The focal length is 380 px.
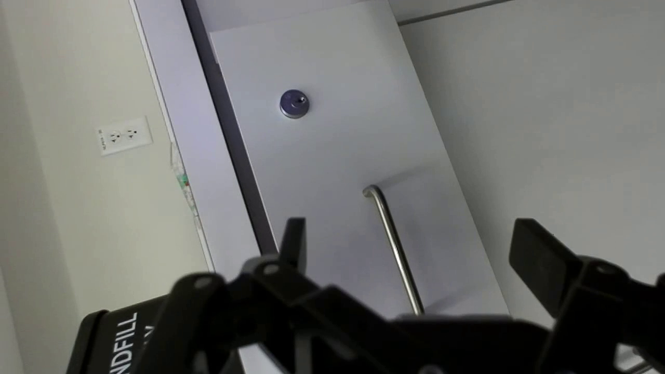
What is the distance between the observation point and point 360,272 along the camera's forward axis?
291mm

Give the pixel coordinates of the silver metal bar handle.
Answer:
[396, 248]

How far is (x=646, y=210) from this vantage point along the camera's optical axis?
42.5cm

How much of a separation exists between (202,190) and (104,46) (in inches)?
34.12

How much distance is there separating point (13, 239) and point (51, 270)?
0.11 m

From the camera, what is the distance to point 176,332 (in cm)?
8.9

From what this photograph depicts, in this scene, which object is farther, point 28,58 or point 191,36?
point 28,58

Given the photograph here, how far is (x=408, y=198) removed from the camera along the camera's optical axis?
307 mm

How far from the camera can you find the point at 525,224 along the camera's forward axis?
148mm

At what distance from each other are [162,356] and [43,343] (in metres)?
1.00

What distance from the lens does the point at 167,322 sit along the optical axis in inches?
3.64

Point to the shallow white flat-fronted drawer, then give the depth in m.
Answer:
(332, 151), 0.306 m

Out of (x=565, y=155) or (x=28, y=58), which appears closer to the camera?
(x=565, y=155)

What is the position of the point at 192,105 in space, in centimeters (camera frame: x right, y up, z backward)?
(-12.1, 7.0, -32.4)

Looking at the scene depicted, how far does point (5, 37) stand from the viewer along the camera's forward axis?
91.8 centimetres

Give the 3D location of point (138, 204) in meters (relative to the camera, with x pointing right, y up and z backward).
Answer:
(-0.466, -0.039, -0.904)

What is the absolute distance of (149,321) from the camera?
40.1cm

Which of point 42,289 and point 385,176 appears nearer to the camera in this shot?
point 385,176

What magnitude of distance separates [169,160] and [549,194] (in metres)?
0.81
